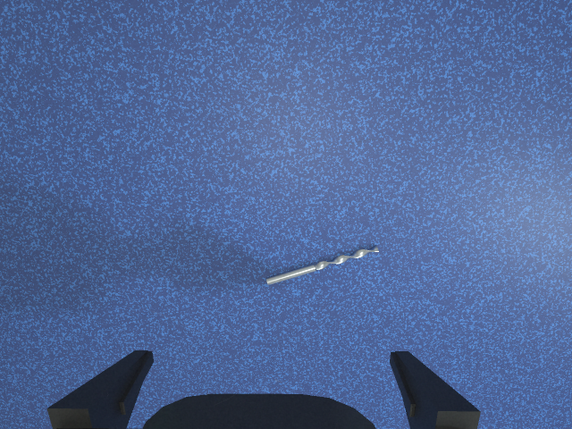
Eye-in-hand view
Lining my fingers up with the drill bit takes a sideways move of twenty-three millimetres right.
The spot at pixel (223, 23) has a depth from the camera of one hundred fifty-five millimetres.
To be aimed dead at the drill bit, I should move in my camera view up.
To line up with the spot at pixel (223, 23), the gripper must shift left.
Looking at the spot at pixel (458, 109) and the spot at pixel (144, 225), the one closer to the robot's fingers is the spot at pixel (144, 225).
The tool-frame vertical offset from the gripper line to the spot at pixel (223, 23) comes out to one hundred thirty-seven millimetres up.
